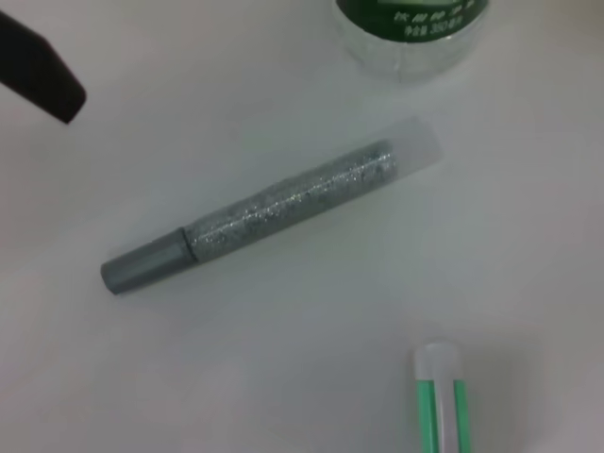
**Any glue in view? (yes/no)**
Yes.

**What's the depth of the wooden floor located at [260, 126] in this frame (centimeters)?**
I can't spot any wooden floor.

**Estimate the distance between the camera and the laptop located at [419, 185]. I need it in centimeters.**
I can't answer that: there isn't a laptop in the photo.

